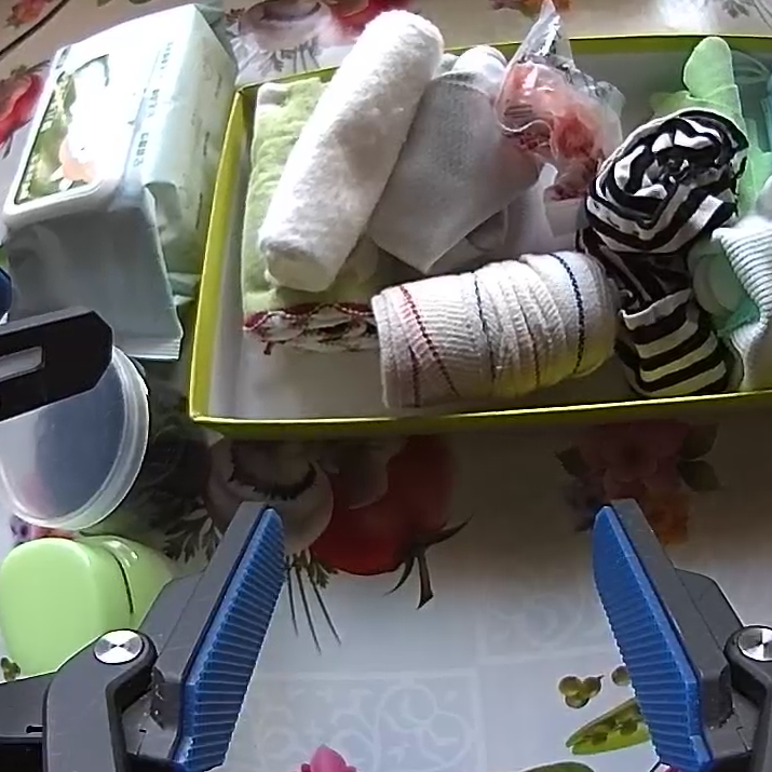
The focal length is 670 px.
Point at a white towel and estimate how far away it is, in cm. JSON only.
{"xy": [324, 201], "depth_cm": 20.1}
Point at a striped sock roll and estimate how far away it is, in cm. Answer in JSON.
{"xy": [660, 195], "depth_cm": 19.4}
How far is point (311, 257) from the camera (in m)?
0.20
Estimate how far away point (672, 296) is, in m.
0.20
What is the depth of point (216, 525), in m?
0.24
